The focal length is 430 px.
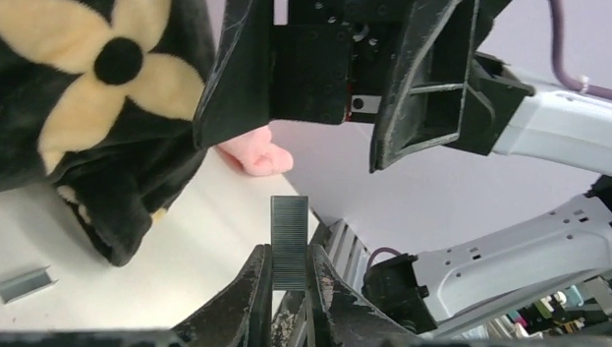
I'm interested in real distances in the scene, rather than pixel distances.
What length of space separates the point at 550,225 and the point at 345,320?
0.418 metres

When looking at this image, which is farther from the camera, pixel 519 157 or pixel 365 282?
pixel 519 157

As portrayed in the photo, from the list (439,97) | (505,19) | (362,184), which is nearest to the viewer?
(439,97)

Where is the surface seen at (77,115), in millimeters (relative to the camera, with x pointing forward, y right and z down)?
(275, -150, -38)

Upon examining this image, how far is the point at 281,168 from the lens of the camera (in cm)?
67.9

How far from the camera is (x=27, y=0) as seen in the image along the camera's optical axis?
230 mm

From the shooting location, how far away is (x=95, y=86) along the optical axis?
0.275 m

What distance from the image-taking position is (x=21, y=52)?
0.792 feet

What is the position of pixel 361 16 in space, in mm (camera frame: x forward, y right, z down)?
(210, 26, -75)

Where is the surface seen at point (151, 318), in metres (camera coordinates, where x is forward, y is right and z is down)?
(0.348, -0.131, 0.122)

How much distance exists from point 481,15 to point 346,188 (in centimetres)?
52.9

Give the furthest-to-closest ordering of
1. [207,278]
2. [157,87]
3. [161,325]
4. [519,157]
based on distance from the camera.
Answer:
[519,157]
[207,278]
[161,325]
[157,87]

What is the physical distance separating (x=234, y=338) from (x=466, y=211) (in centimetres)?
74.7

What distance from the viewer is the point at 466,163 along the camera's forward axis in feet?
2.374

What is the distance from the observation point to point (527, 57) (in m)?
0.634

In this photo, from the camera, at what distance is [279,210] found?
0.469 feet

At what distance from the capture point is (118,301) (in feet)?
1.091

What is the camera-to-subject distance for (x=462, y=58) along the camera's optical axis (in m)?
0.192

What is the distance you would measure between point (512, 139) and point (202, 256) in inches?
12.27

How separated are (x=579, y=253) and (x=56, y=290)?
17.96 inches

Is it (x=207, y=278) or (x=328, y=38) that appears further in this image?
(x=207, y=278)

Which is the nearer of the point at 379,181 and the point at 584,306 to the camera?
the point at 379,181

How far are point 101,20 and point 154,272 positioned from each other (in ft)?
0.717
